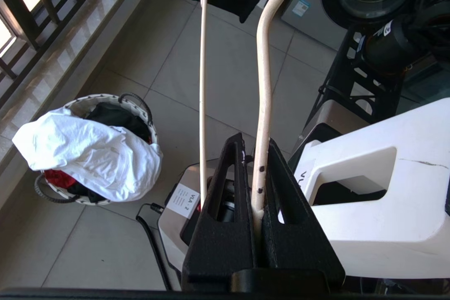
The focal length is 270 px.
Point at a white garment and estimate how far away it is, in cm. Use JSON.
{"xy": [66, 143], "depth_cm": 76.7}
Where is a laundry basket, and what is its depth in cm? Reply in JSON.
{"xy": [81, 106], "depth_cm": 90.8}
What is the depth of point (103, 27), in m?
1.087
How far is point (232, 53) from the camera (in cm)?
152.0
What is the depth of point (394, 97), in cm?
53.9
